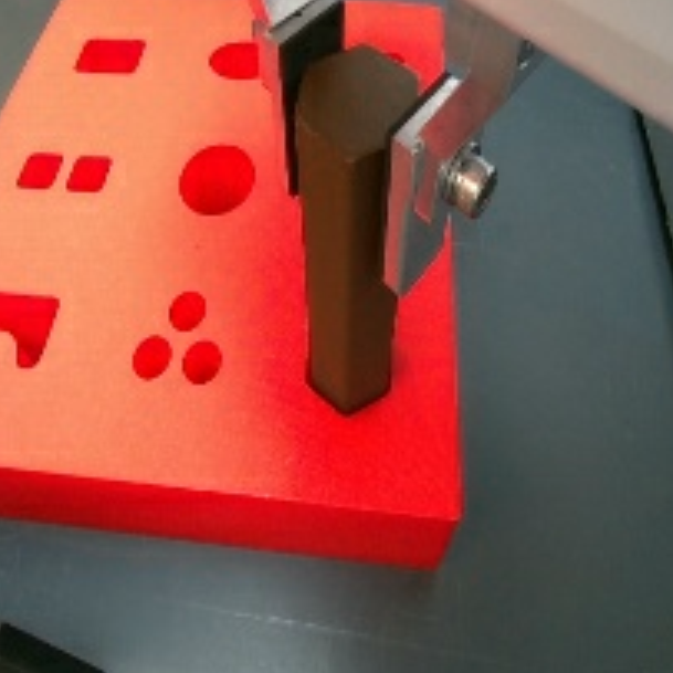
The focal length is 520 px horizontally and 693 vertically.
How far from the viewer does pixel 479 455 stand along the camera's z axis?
244 mm

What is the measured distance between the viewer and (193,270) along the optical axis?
0.736 ft

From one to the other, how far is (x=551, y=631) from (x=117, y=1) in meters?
0.341

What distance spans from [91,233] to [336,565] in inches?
6.15

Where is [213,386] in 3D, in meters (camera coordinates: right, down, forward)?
(-0.048, 0.015, 0.202)

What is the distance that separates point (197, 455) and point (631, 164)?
0.966 ft

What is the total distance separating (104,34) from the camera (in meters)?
0.293

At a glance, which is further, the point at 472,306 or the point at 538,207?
the point at 538,207

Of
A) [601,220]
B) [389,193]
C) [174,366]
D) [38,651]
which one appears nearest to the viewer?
[389,193]

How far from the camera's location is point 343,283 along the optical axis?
0.150 m

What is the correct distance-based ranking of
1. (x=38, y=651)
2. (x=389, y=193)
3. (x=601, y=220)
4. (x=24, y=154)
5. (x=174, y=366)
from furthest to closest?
(x=601, y=220) → (x=24, y=154) → (x=174, y=366) → (x=38, y=651) → (x=389, y=193)

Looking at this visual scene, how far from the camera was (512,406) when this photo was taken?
25.5 centimetres

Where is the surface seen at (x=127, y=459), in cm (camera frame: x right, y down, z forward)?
(-7.7, 3.4, 18.9)

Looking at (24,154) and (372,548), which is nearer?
(372,548)

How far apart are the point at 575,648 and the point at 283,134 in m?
0.189

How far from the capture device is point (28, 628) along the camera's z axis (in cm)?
21.1

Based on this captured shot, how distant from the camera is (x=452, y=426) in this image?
7.74 inches

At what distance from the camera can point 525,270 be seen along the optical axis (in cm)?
28.9

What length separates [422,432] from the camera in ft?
0.641

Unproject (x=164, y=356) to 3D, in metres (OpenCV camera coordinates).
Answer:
(-0.072, 0.006, 0.215)

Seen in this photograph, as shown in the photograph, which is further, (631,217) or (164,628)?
(631,217)

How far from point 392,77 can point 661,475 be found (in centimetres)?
20.1

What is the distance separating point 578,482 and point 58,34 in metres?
0.333
